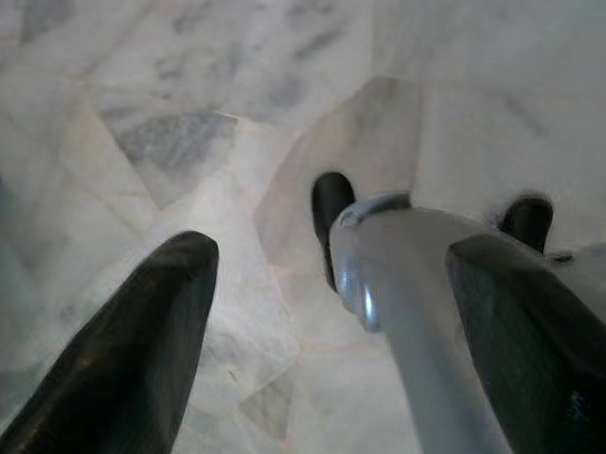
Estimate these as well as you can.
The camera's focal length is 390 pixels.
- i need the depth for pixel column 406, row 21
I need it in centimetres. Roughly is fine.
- 58 centimetres
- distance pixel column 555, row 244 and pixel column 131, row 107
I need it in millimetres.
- 706 millimetres
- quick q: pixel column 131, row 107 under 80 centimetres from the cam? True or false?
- True
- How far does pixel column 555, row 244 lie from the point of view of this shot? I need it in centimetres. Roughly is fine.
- 60 centimetres
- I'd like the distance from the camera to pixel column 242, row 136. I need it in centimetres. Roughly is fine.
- 61 centimetres
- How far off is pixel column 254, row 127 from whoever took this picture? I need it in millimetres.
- 604 millimetres
